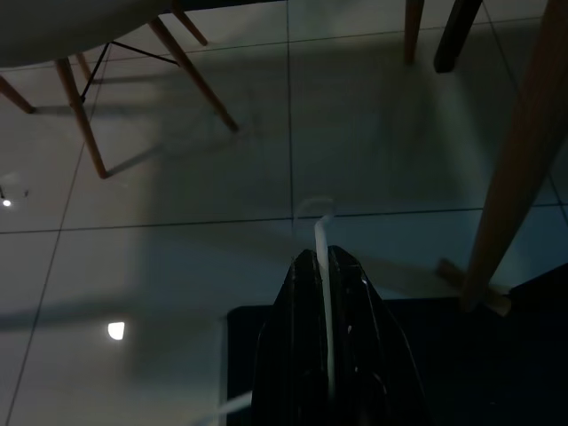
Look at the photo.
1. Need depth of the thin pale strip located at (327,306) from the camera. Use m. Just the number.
0.08
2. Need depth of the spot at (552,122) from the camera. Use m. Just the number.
0.30
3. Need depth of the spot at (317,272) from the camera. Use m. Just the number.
0.09
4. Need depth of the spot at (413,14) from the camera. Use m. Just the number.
0.88
